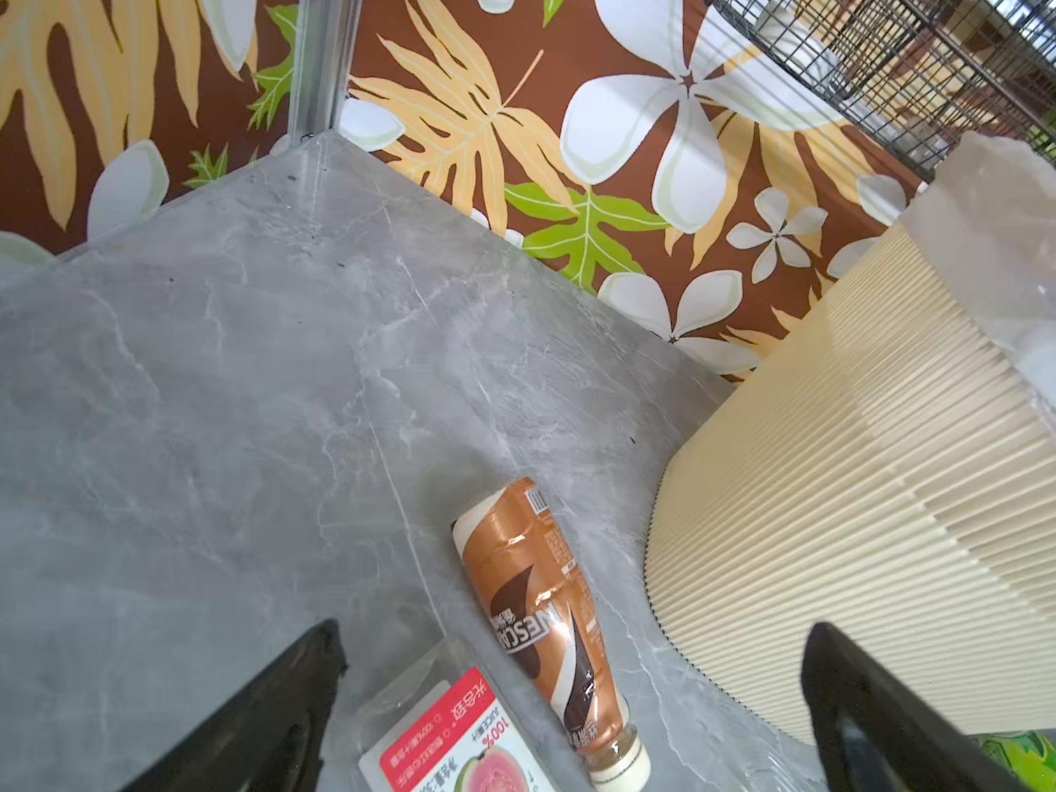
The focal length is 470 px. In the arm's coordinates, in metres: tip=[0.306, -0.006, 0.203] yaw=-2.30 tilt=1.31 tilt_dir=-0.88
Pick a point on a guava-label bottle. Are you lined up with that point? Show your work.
Guava-label bottle: at (459, 742)
Going straight down, the gripper lands at: (383, 772)
Error right in the image ≈ 0.029 m
Error up in the image ≈ 0.011 m
Image right, in the arm's axes = (cos(yaw), sin(yaw)) = (cos(-2.30), sin(-2.30)) = (-0.666, -0.746)
Image up, in the arm's axes = (-sin(yaw), cos(yaw)) = (0.746, -0.666)
Move = error right × image right + error up × image up = 0.029 × (-0.666, -0.746) + 0.011 × (0.746, -0.666) = (-0.011, -0.029) m
New position = tip + move = (0.306, -0.006) + (-0.011, -0.029) = (0.295, -0.035) m
Length of the move = √((-0.011)² + (-0.029)²) = 0.031 m
Lined up (within 0.02 m)? 0.031 ≥ 0.02, so no
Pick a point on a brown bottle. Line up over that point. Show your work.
Brown bottle: at (540, 603)
Going straight down, the gripper lands at: (383, 772)
Error right in the image ≈ 0.061 m
Error up in the image ≈ 0.070 m
Image right, in the arm's axes = (cos(yaw), sin(yaw)) = (cos(-2.30), sin(-2.30)) = (-0.666, -0.746)
Image up, in the arm's axes = (-sin(yaw), cos(yaw)) = (0.746, -0.666)
Move = error right × image right + error up × image up = 0.061 × (-0.666, -0.746) + 0.070 × (0.746, -0.666) = (0.012, -0.092) m
New position = tip + move = (0.306, -0.006) + (0.012, -0.092) = (0.318, -0.098) m
Length of the move = √(0.012² + (-0.092)²) = 0.093 m
Lined up before the move (within 0.02 m)? 0.093 ≥ 0.02, so no
